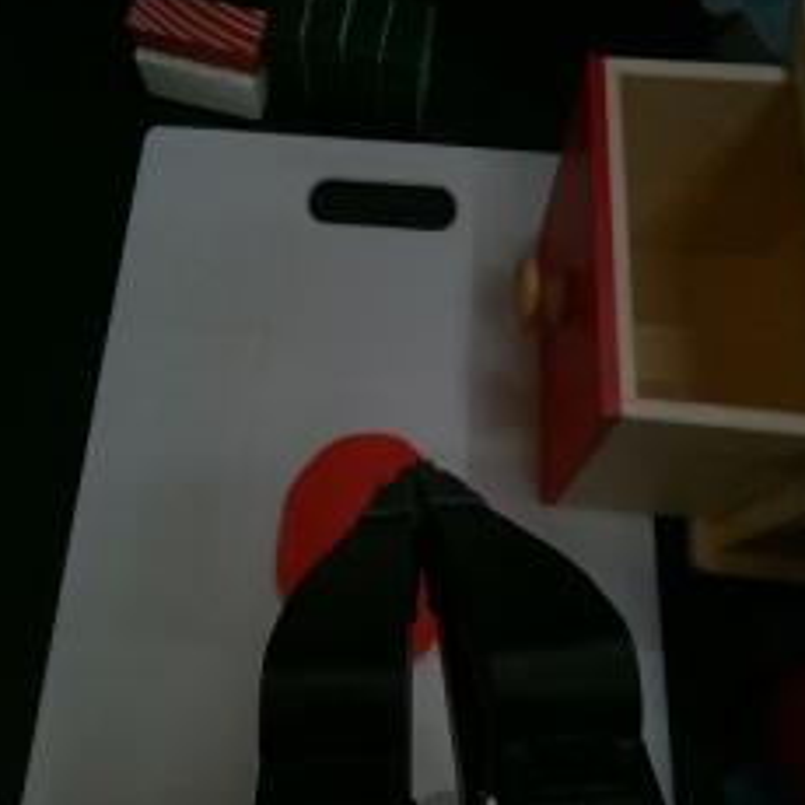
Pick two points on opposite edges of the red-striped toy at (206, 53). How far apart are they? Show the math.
Physical size ≈ 7.9 cm
Edges: (131, 36), (260, 66)
Size in the image = √((260 - 131)² + (66 - 36)²) = 132 px
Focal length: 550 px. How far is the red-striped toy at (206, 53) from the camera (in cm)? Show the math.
Distance = focal length × physical size / size in the image = 550 × 7.9 / 132 = 32.9 cm
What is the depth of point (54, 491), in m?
0.269
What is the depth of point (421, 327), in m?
0.294
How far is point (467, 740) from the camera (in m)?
0.105
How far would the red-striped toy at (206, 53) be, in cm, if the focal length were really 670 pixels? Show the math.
Distance = focal length × physical size / size in the image = 670 × 7.9 / 132 = 40.1 cm
